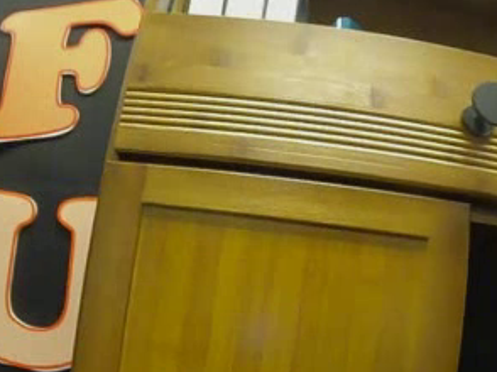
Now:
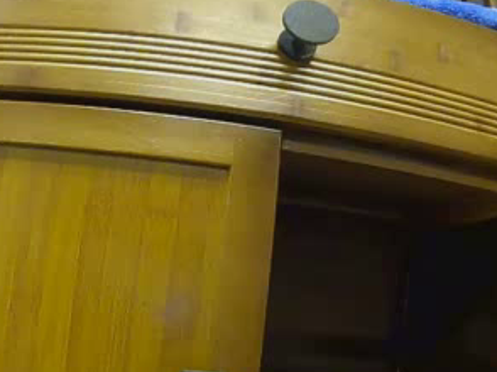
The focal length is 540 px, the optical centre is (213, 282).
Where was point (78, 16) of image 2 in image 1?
[277, 87]
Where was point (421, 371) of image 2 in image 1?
out of view
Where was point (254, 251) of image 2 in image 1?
[449, 315]
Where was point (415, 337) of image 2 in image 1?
out of view
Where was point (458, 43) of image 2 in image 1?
out of view
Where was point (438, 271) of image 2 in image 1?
out of view
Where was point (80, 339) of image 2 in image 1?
out of view
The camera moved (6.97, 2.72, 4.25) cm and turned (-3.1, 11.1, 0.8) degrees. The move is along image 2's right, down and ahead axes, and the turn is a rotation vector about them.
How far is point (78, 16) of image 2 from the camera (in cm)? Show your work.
In image 1: (277, 87)
Lens distortion: too large to triangulate
Estimated depth ≈ 33.8 cm
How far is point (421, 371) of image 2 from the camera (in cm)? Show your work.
In image 1: out of view, so can't triangulate
Estimated depth ≈ 65.2 cm
